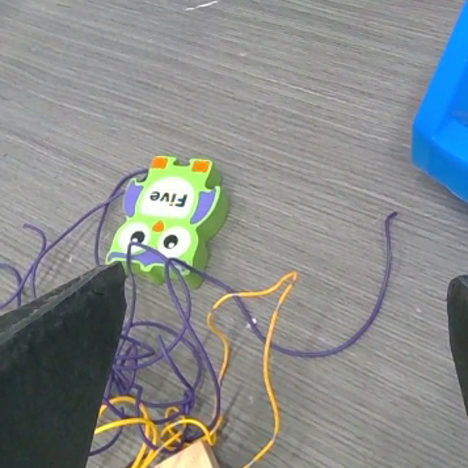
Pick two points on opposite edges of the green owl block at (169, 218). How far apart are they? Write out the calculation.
Real size ≈ 6.9 cm
Opposite edges: (146, 275), (193, 160)
Apparent size = √((193 - 146)² + (275 - 160)²) = 124 px
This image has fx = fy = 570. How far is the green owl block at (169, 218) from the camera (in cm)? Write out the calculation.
Distance from the camera = focal length · real size / apparent size = 570 · 6.9 / 124 = 31.7 cm
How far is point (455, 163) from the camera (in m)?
0.251
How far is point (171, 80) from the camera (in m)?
0.373
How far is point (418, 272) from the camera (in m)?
0.282
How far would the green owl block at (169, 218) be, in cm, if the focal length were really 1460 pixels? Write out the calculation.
Distance from the camera = focal length · real size / apparent size = 1460 · 6.9 / 124 = 81.2 cm
